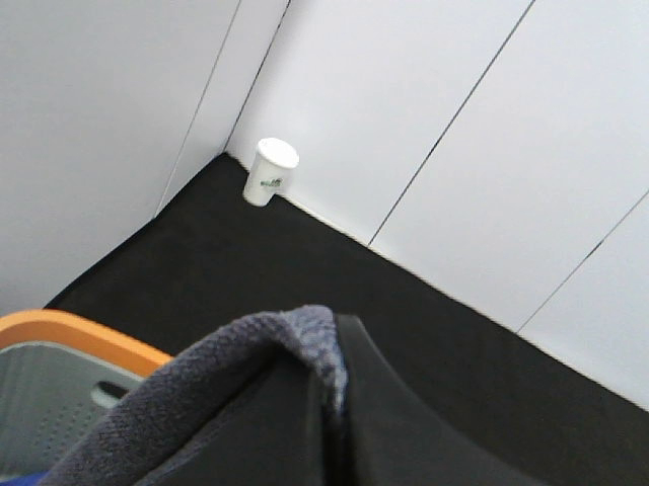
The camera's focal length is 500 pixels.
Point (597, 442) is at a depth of 952 mm.
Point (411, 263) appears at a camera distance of 1131 mm.
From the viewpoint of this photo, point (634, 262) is 1027 mm away.
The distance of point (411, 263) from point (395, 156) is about 253 mm.
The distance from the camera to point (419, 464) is 63 mm.
